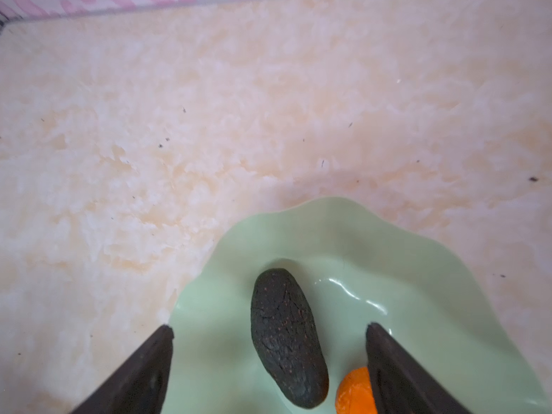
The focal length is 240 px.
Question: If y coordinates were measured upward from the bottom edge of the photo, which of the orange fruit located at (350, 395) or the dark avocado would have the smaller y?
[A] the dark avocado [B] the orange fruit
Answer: B

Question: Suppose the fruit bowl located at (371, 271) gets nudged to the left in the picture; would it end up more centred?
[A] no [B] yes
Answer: B

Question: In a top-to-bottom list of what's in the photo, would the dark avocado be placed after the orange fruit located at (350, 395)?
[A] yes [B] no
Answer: B

